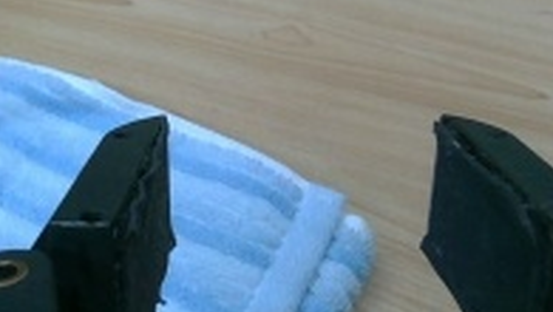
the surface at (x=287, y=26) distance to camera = 25 centimeters
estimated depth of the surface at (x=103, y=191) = 8 centimeters
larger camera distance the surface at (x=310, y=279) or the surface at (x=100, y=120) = the surface at (x=100, y=120)
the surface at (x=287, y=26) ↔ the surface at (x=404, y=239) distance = 10 centimeters
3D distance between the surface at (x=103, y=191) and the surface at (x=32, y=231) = 12 centimeters
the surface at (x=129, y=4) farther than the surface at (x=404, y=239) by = 7 centimeters
